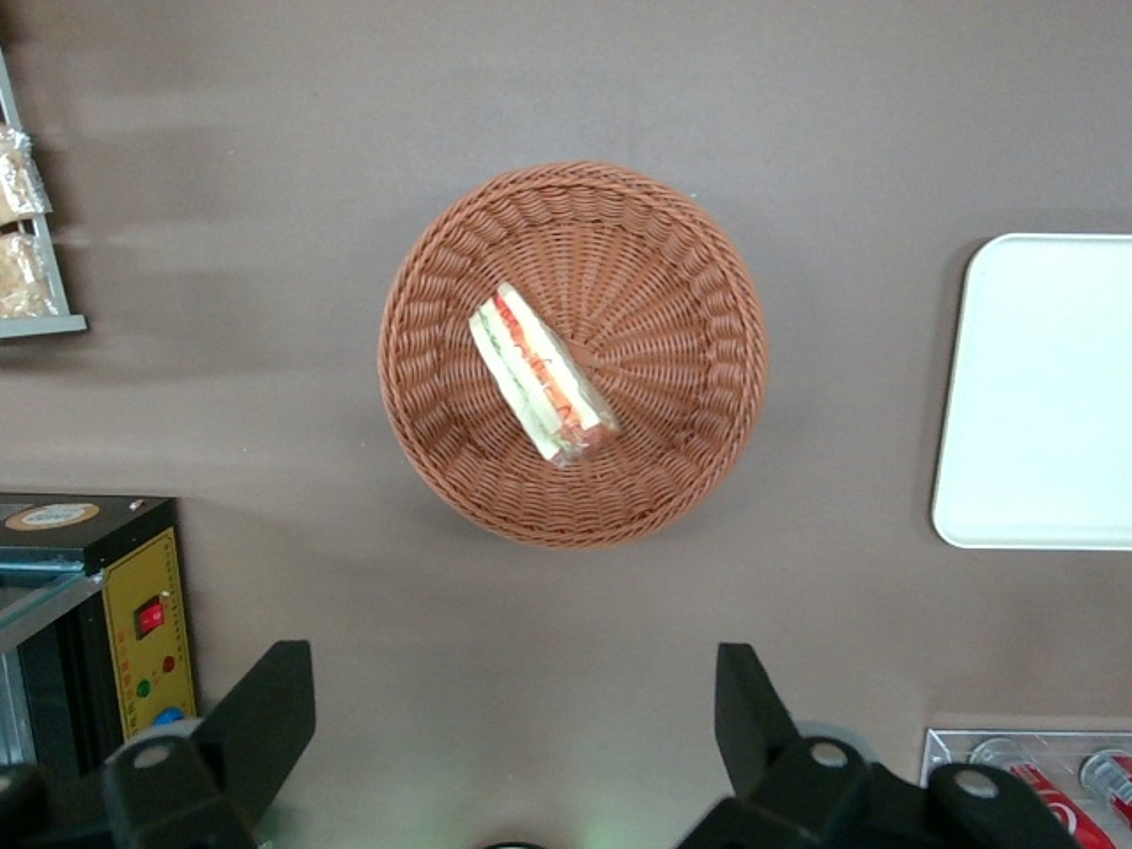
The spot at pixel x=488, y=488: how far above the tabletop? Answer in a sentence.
It's 3.3 cm up.
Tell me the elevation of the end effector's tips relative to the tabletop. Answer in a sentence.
I'd estimate 42.6 cm.
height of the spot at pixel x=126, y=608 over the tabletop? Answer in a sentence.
It's 9.4 cm up.
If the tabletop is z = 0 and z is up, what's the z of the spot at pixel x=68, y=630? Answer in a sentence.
Its height is 14.1 cm.
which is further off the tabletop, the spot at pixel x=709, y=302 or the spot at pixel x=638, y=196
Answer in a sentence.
The spot at pixel x=638, y=196 is higher.
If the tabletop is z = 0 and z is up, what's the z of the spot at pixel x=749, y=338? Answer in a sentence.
It's 5.8 cm up.
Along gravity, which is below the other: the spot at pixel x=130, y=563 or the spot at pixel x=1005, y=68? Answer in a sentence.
It's the spot at pixel x=1005, y=68.
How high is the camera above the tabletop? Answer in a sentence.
The camera is at 57.3 cm.
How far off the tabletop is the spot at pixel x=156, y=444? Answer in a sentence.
Its height is 0.0 cm.
